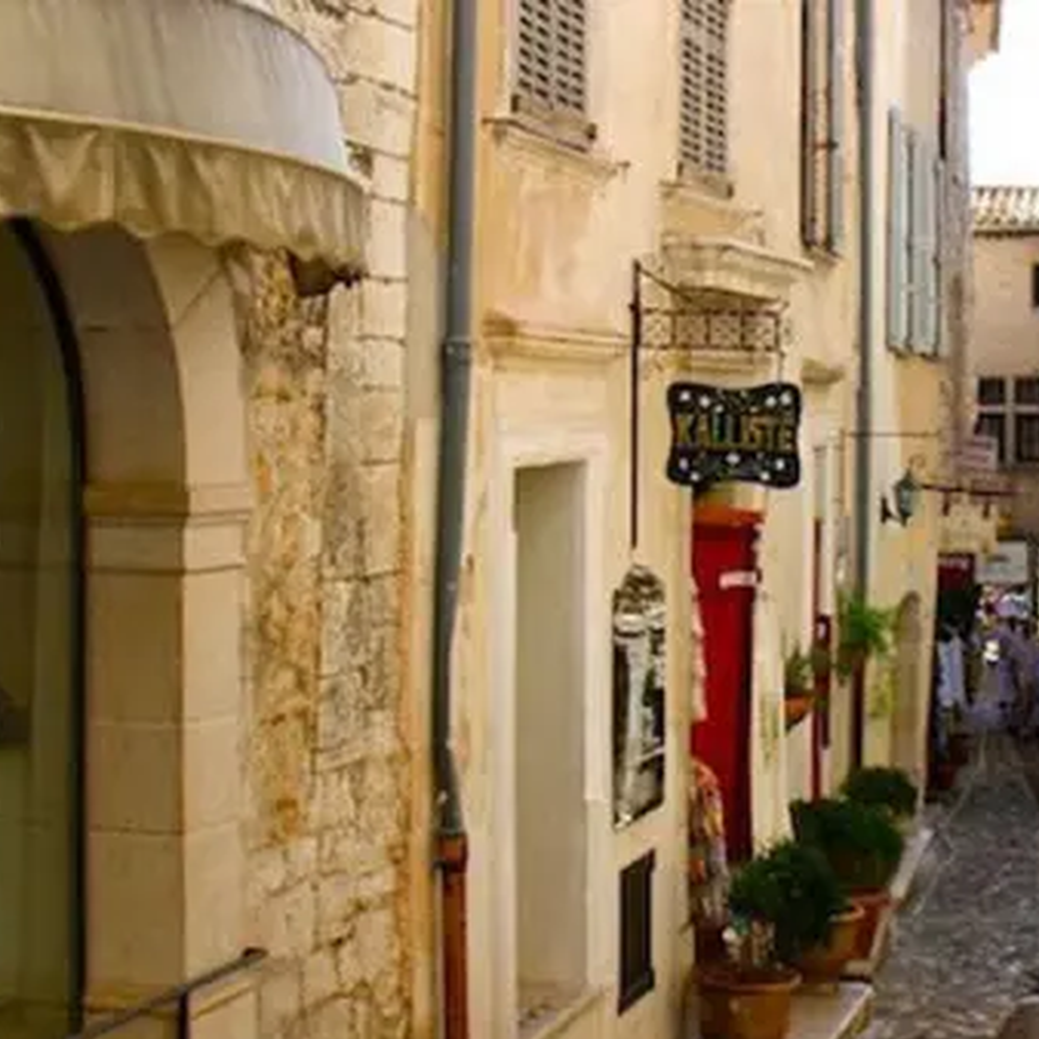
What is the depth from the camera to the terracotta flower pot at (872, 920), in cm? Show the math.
Edges: (870, 892), (871, 958)
Real size parallel to the image plane ≈ 34.9 cm
Apparent size = √((871 - 870)² + (958 - 892)²) = 66 px
Focal length ≈ 2620 px
Depth = focal length · real size / apparent size = 2620 · 34.9 / 66 = 1385.4 cm
